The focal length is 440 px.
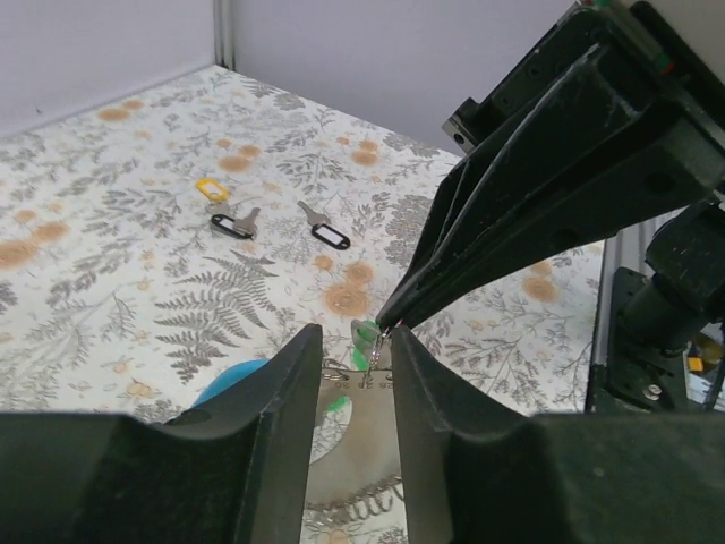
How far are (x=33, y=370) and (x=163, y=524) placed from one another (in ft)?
1.197

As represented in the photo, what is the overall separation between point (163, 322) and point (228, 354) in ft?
0.213

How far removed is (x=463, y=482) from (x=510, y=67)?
2.281ft

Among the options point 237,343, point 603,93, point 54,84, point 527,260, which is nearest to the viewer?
point 603,93

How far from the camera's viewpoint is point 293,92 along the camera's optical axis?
0.812m

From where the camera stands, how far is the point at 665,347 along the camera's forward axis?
0.425m

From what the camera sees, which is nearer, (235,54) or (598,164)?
(598,164)

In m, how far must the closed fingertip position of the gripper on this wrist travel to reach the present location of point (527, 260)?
0.065

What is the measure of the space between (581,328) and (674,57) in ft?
1.246

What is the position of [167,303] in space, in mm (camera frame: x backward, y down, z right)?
(-388, 22, -175)

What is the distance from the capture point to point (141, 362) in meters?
0.343

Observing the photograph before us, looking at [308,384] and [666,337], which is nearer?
[308,384]

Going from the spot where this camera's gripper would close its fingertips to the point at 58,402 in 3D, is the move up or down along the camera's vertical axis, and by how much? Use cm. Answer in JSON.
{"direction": "down", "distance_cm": 7.0}

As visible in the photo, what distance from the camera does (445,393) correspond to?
8.8 cm

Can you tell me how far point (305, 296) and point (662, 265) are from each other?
0.323m

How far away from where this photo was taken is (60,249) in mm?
412

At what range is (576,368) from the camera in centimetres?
41.1

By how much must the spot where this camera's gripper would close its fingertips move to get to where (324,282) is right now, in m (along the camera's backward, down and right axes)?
(-0.290, -0.014, -0.037)

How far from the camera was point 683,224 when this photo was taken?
369mm

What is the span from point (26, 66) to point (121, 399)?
0.477 m

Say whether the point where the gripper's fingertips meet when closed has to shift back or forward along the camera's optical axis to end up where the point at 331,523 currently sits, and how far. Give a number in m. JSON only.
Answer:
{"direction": "forward", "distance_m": 0.134}

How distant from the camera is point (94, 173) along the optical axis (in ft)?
1.652

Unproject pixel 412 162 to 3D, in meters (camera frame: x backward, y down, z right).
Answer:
(-0.642, -0.168, 0.069)

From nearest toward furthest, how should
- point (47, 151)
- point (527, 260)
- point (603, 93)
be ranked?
point (603, 93)
point (527, 260)
point (47, 151)

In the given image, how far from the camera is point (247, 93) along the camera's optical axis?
0.720 meters

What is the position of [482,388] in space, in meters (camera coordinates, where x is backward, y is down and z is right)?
(-0.378, 0.095, 0.100)
